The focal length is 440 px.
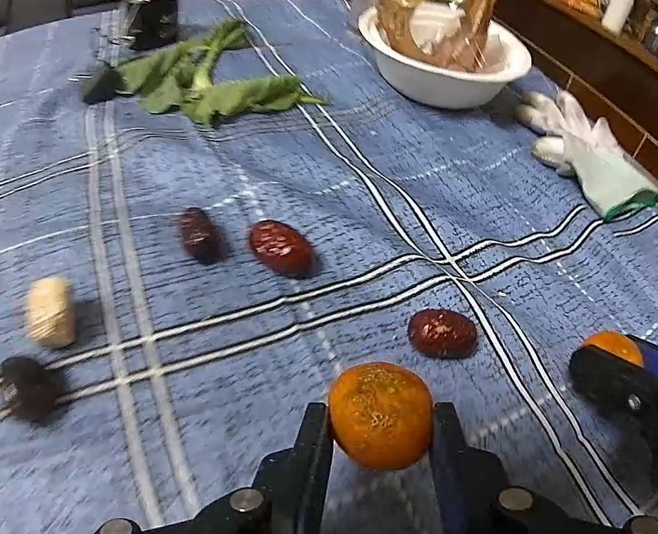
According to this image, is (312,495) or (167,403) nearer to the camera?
(312,495)

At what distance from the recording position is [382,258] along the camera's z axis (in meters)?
0.206

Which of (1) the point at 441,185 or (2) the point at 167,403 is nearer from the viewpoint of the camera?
(2) the point at 167,403

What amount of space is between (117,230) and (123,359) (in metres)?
0.074

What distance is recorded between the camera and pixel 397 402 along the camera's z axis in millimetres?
109

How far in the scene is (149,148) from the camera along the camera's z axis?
0.249 meters

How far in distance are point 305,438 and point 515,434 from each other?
0.333ft

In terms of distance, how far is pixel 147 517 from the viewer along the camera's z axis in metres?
0.120

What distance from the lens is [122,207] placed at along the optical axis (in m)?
0.214

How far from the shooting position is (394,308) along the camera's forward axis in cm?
19.3

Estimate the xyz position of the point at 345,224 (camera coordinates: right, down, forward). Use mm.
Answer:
(8, -21, 214)

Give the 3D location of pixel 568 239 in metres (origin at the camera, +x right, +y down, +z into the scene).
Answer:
(0.149, -0.019, 0.245)

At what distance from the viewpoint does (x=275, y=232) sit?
0.194 metres

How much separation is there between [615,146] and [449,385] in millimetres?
288

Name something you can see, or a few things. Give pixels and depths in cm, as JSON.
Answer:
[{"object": "orange tangerine", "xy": [380, 426], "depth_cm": 10.6}, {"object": "dark fruit", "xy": [28, 387], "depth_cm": 12.9}, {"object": "blue checked tablecloth", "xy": [241, 193], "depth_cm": 22.5}]

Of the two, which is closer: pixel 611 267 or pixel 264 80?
pixel 611 267

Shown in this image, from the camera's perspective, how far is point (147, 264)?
192 mm

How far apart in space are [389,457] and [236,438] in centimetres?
6.3
